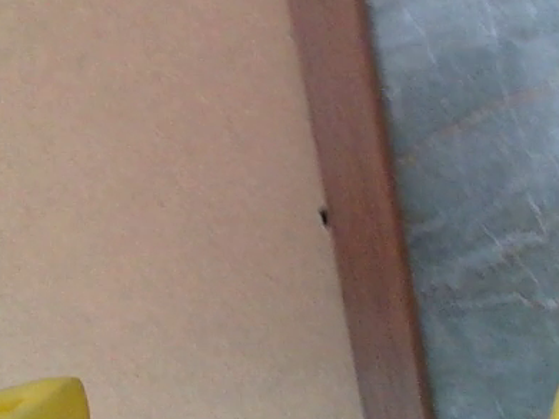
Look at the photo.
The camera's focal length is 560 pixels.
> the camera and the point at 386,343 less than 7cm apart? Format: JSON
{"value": false}
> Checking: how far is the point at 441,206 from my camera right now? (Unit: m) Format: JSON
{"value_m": 0.134}
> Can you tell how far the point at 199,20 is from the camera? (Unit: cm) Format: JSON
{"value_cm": 14.3}
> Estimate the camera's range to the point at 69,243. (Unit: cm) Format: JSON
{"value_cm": 16.8}
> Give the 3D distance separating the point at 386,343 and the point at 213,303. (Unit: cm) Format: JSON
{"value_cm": 4.9}
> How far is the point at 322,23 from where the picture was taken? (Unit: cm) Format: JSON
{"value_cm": 12.9}
